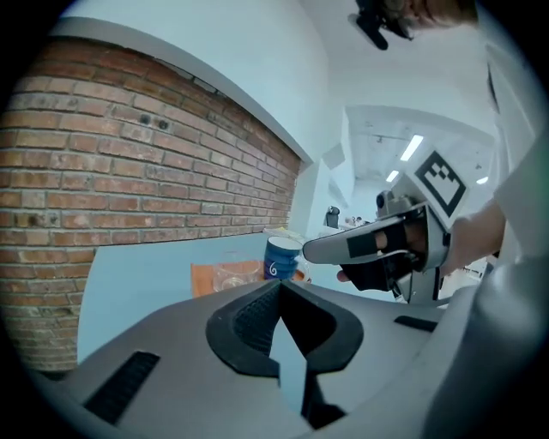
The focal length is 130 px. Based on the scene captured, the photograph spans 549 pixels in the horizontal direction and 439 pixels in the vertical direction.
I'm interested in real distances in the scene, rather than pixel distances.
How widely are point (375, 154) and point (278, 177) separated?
3.722 m

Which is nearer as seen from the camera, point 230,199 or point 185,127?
point 185,127

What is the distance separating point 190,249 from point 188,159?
356mm

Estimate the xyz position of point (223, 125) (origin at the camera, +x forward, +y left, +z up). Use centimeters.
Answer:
(49.7, 24.6, 43.1)

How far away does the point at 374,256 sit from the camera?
0.101 metres

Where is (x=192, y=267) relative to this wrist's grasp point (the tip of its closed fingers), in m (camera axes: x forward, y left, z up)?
(0.113, 0.176, -0.045)

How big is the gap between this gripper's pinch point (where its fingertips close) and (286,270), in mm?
129

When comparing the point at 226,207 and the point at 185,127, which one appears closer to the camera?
the point at 185,127

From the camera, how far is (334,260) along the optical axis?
12.2cm

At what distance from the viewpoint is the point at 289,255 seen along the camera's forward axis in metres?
0.225

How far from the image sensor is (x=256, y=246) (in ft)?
2.091

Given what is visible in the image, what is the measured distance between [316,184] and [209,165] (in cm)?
87.6

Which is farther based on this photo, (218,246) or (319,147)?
(319,147)

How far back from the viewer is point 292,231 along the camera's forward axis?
119.3 centimetres

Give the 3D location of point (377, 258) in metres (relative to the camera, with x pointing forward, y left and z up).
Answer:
(0.100, -0.094, -0.037)

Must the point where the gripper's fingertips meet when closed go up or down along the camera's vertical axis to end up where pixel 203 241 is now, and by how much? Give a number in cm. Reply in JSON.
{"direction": "down", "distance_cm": 5.0}

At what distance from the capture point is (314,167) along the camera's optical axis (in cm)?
108.0

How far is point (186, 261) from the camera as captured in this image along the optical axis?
35.4 cm

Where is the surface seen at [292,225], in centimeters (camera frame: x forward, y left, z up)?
(118.6, -15.1, -6.7)

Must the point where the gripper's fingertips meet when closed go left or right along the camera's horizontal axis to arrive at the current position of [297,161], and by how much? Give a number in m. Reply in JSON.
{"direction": "right", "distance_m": 0.177}

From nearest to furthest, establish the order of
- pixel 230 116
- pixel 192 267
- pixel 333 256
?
1. pixel 333 256
2. pixel 192 267
3. pixel 230 116

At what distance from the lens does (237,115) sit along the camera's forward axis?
53.2 centimetres

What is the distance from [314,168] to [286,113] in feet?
1.840

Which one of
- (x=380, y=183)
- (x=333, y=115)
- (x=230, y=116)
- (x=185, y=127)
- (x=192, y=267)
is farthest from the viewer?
(x=380, y=183)

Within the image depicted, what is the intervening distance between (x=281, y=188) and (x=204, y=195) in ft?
2.006

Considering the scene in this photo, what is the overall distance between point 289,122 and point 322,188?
71.7cm

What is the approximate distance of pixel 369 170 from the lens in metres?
4.004
